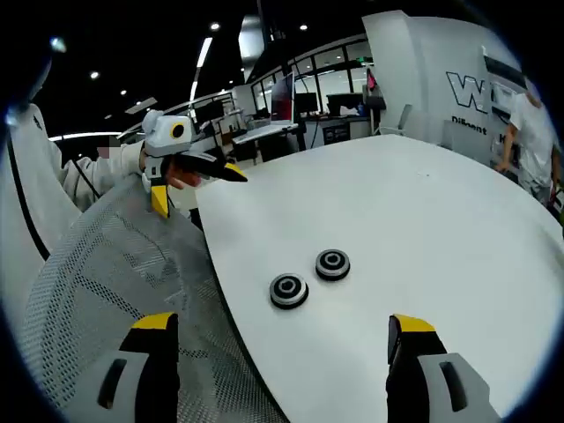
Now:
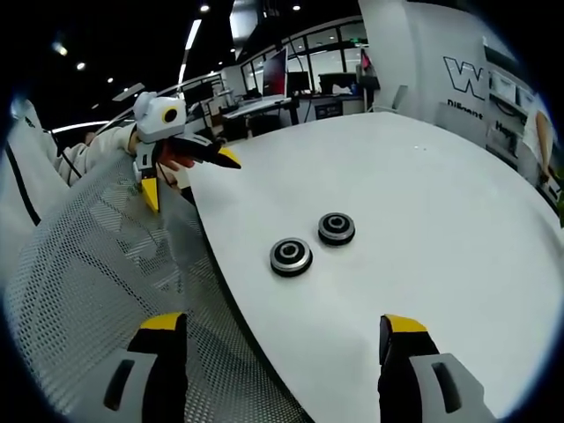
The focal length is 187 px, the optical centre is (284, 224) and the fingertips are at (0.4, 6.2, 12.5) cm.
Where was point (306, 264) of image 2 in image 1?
[302, 297]
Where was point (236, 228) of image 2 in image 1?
[240, 258]
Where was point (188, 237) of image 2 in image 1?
[194, 259]
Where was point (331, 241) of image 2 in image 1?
[327, 276]
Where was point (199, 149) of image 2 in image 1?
[206, 165]
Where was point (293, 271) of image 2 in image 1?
[290, 304]
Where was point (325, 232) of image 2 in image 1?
[322, 268]
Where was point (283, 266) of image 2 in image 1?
[281, 300]
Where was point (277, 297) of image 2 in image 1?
[276, 327]
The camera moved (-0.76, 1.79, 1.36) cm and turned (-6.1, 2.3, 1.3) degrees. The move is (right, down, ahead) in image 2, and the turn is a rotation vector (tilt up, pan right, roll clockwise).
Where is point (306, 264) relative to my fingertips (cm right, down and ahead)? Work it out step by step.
Match in image 1: (302, 297)
Lens distortion: too large to triangulate
Depth: about 18.6 cm
Right of the camera = (x - centre x) * depth / focal length = (306 - 284) * 18.6 / 187 = 2.2 cm
Down from the camera = (y - centre y) * depth / focal length = (264 - 224) * 18.6 / 187 = 4.0 cm
From the fingertips = (right, down, depth) - fingertips = (2.2, 4.0, 18.6) - (0.4, 6.2, 12.5) = (1.8, -2.2, 6.1) cm
Between the fingers? no
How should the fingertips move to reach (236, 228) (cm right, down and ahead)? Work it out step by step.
Match in image 1: (240, 258)
Lens distortion: too large to triangulate
Depth: about 25.5 cm
Right of the camera = (x - centre x) * depth / focal length = (236 - 284) * 25.5 / 187 = -6.5 cm
Down from the camera = (y - centre y) * depth / focal length = (228 - 224) * 25.5 / 187 = 0.5 cm
From the fingertips = (right, down, depth) - fingertips = (-6.5, 0.5, 25.5) - (0.4, 6.2, 12.5) = (-6.9, -5.7, 13.0) cm
Between the fingers? no
